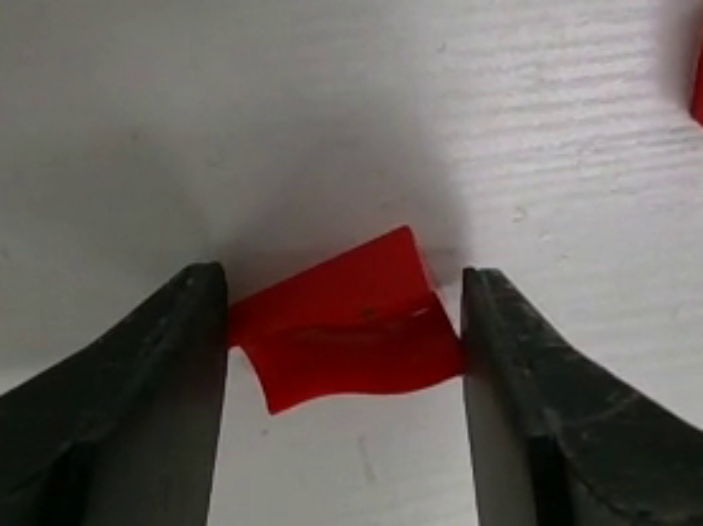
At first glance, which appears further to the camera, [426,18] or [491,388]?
[426,18]

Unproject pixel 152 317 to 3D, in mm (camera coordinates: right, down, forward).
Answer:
(-24, 6, 122)

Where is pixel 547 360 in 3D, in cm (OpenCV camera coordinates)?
(2.1, 1.0, 10.5)

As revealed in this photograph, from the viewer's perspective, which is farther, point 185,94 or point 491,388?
point 185,94

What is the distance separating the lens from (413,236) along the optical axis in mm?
151

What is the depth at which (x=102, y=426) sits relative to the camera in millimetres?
88

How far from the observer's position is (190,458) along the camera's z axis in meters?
0.119

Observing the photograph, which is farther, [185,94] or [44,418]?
[185,94]

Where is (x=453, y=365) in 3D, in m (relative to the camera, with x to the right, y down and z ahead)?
(0.015, 0.015, 0.144)

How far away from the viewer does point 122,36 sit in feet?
0.434

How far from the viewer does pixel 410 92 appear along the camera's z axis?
141 mm

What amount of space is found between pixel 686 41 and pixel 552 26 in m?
0.021

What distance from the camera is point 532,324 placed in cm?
11.7

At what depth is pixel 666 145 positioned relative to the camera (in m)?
0.150

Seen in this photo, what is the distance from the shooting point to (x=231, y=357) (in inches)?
6.34

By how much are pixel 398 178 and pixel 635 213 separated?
0.129 feet

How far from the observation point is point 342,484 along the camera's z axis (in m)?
0.177

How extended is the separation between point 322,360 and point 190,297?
2.6cm

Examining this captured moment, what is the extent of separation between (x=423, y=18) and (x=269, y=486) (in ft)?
0.281

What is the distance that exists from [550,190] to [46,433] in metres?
0.090

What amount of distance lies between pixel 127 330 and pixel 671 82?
0.086 m
